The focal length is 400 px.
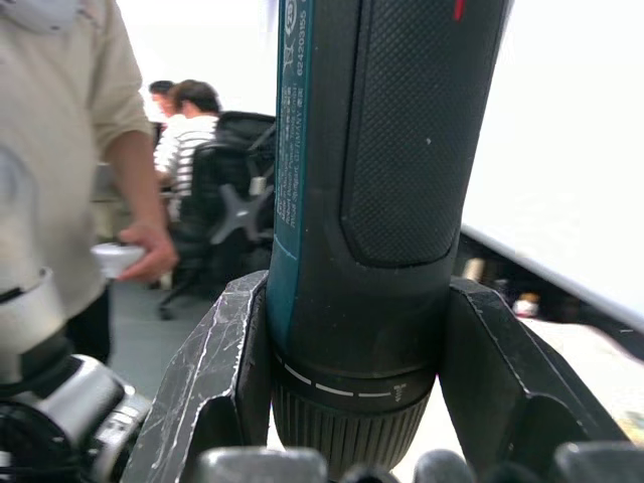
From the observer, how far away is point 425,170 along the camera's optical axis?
63mm

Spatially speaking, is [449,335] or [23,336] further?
[23,336]

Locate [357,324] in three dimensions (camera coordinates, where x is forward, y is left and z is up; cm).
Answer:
(7.1, -0.6, -1.5)

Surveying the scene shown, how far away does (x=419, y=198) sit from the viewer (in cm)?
6.5

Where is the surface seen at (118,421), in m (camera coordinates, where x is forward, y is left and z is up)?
(0.285, 0.150, -0.132)

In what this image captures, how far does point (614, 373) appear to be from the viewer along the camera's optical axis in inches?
23.88

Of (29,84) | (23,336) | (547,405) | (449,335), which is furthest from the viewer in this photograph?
(29,84)

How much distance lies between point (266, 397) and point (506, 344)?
0.043 metres

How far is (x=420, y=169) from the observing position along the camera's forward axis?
6.3cm

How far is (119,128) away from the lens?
0.693m

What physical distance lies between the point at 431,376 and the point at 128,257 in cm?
60.8

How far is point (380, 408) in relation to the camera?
3.11 inches

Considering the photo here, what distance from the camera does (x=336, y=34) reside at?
0.057 meters

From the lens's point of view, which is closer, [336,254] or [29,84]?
[336,254]

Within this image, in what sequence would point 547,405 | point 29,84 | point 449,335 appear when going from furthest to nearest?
point 29,84 → point 449,335 → point 547,405

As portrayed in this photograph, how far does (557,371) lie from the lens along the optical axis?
0.062 metres

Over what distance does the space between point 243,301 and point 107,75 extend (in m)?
0.718

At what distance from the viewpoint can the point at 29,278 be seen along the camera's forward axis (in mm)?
259

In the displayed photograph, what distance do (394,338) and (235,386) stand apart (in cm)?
3.0

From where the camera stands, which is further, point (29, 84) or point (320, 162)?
point (29, 84)

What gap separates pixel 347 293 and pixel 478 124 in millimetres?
36

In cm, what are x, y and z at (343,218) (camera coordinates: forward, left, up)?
(6.4, -0.3, 0.3)
